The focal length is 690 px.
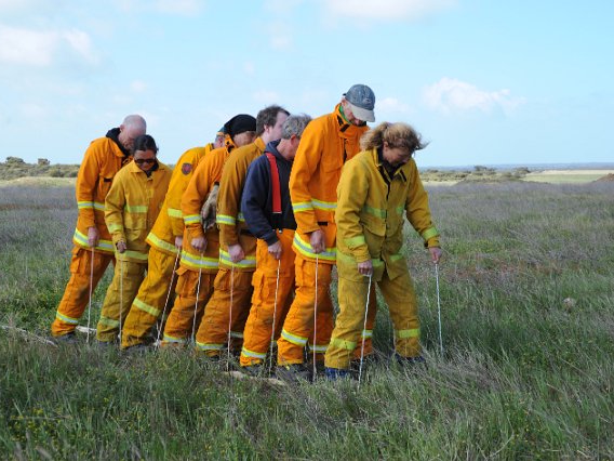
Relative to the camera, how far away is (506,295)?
6.96m

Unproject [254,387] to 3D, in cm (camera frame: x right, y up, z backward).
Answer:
(-34, -102, -446)

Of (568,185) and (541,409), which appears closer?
(541,409)

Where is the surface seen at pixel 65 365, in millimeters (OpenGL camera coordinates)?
(-1649, -919, -4701)

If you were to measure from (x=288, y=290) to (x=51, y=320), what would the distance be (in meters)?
2.90

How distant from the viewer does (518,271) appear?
8626 mm

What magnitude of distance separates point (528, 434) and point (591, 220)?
1130 centimetres

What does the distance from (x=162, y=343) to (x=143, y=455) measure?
2.46 m

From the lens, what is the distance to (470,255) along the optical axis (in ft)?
33.4

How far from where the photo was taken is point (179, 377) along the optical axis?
15.2 feet

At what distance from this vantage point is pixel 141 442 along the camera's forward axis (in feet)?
11.8

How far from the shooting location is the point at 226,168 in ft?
18.7

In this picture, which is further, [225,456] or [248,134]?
[248,134]

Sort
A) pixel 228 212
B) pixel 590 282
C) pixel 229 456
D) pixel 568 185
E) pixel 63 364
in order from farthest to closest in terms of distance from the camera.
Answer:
pixel 568 185 → pixel 590 282 → pixel 228 212 → pixel 63 364 → pixel 229 456

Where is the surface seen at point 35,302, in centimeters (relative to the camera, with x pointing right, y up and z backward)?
(-299, -79, -756)

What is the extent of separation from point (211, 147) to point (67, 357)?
2489 millimetres

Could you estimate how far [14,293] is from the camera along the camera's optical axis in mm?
7605

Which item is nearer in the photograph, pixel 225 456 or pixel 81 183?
pixel 225 456

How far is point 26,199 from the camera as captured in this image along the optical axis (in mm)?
24531

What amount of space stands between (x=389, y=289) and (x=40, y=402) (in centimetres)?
248

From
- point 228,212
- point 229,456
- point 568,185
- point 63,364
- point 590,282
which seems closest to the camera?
point 229,456

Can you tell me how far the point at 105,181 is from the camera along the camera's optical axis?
6.57m

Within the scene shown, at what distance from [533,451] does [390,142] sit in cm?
224
